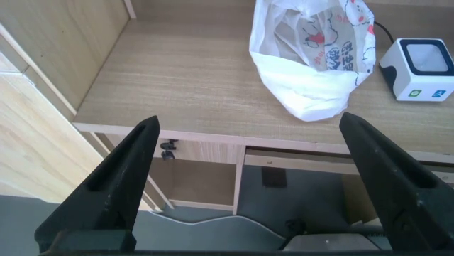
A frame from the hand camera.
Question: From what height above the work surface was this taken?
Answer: ~34.4cm.

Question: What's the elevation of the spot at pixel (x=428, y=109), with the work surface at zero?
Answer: ~0.0cm.

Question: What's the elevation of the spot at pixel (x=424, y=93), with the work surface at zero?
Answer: ~2.5cm.

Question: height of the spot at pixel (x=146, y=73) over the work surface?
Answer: ~0.0cm.

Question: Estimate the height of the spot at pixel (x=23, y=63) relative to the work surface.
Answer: ~11.6cm.

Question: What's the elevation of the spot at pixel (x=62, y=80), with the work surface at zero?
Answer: ~5.6cm.

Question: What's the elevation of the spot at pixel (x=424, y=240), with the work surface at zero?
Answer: ~26.7cm.

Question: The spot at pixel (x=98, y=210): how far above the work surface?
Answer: ~26.9cm.

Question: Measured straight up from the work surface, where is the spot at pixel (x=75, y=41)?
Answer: ~8.0cm.

